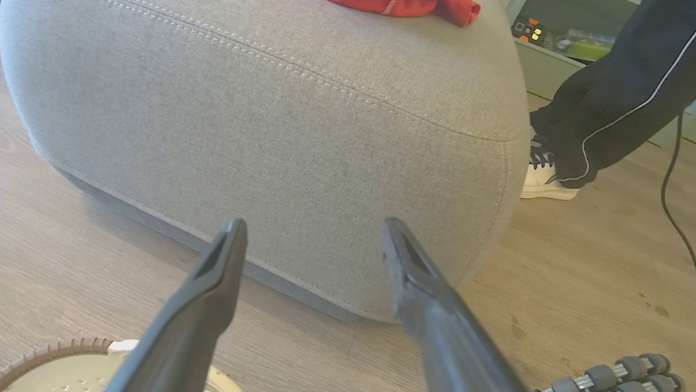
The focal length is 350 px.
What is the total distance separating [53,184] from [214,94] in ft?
1.423

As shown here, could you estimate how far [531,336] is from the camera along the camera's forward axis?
0.587 meters

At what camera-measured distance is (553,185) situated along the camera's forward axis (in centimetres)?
89.1

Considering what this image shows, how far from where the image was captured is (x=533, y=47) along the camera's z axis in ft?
4.606

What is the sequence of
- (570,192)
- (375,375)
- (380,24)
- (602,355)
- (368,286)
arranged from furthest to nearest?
(570,192) → (602,355) → (375,375) → (368,286) → (380,24)

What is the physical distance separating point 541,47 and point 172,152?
1.541m

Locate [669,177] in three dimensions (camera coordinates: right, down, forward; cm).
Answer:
(111.7, -6.3, 123.8)

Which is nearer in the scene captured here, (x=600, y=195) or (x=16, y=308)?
(x=16, y=308)

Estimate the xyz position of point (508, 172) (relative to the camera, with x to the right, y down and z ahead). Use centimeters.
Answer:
(12.9, -1.9, 28.9)

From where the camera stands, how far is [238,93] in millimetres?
276

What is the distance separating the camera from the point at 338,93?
0.872ft

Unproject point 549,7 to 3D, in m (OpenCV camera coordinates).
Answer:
(0.808, -0.757, 1.401)

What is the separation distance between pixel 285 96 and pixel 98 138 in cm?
22.5

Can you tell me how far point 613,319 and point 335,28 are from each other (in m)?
0.746

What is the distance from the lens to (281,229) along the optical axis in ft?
1.110

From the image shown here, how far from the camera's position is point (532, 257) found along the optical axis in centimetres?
74.2

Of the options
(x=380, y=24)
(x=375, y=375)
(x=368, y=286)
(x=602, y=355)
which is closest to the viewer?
(x=380, y=24)

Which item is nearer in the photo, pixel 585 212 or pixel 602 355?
pixel 602 355

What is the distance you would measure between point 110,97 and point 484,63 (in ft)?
1.160

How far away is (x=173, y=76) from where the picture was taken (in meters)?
0.282

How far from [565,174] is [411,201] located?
741mm

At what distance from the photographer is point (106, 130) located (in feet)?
1.092

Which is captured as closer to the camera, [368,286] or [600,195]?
[368,286]
